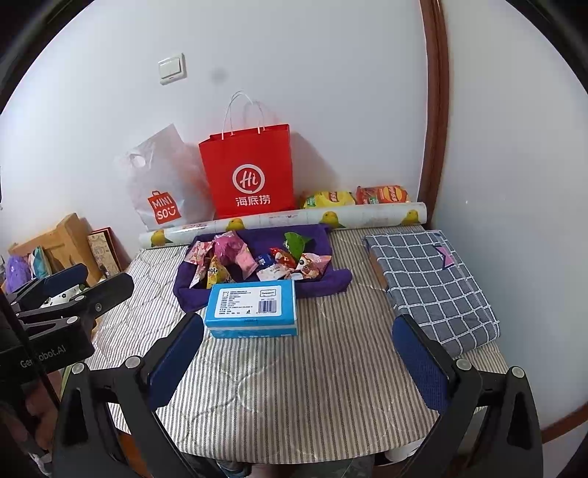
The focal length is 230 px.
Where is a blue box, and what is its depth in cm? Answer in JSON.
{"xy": [252, 307], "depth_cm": 35.9}
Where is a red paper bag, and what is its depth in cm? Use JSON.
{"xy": [250, 173], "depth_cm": 54.3}
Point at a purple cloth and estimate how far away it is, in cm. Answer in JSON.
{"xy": [323, 283], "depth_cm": 42.6}
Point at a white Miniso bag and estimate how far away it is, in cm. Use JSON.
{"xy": [162, 184], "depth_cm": 50.1}
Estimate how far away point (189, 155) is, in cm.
54.2
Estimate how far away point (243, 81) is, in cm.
48.8
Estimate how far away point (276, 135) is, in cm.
49.0
